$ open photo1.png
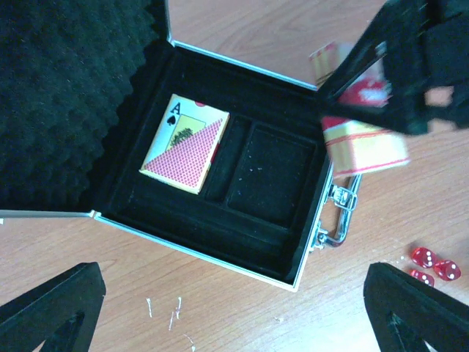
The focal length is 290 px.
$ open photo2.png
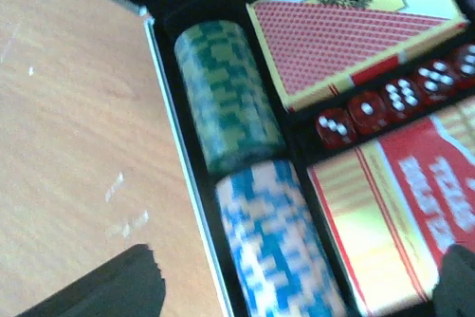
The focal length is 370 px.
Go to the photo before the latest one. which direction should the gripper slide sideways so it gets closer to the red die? right
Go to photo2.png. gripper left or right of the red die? left
